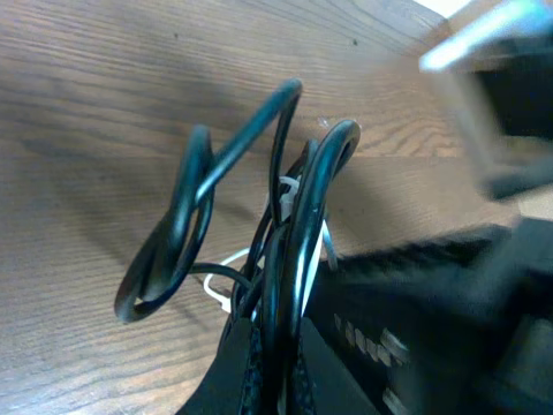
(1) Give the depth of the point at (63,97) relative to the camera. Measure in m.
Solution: Approximately 0.279 metres.
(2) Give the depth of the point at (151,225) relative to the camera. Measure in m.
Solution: Approximately 0.292 metres.
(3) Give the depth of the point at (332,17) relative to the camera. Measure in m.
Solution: Approximately 0.550 metres.
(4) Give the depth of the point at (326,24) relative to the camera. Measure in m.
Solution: Approximately 0.534 metres.
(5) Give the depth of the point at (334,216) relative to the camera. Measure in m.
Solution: Approximately 0.425 metres.
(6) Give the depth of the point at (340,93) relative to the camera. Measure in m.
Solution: Approximately 0.505 metres.
